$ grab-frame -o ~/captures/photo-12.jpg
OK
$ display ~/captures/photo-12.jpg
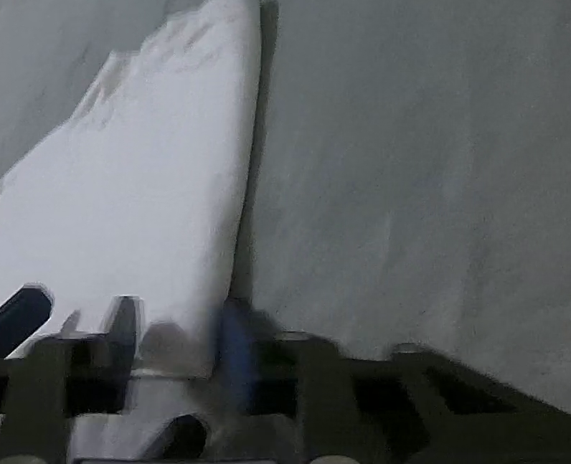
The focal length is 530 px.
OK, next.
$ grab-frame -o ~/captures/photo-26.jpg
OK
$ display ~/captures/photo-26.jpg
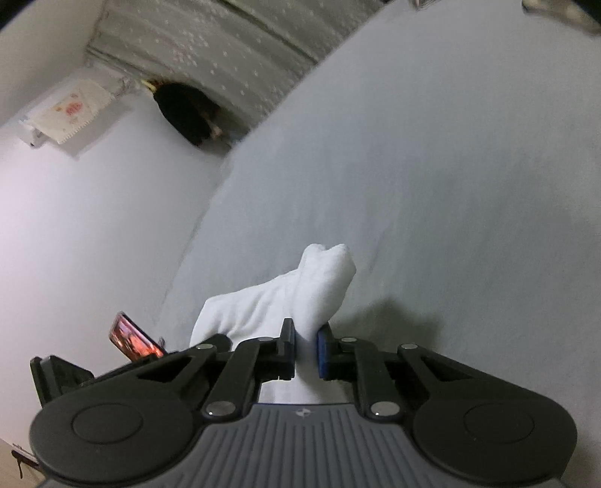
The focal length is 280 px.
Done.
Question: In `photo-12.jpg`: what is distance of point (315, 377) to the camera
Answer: 3.4 inches

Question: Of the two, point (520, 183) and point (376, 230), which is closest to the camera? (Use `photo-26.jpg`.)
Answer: point (520, 183)

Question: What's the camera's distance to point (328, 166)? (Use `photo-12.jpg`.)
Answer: 6.8 inches

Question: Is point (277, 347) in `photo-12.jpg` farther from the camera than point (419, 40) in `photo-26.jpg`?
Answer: no

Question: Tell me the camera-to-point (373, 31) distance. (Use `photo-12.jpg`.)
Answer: 7.0 inches

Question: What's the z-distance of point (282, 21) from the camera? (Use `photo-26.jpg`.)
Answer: 64.1 inches

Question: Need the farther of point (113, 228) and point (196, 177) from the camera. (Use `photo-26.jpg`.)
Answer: point (196, 177)

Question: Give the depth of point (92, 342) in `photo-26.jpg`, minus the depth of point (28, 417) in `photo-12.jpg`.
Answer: 49.9 inches

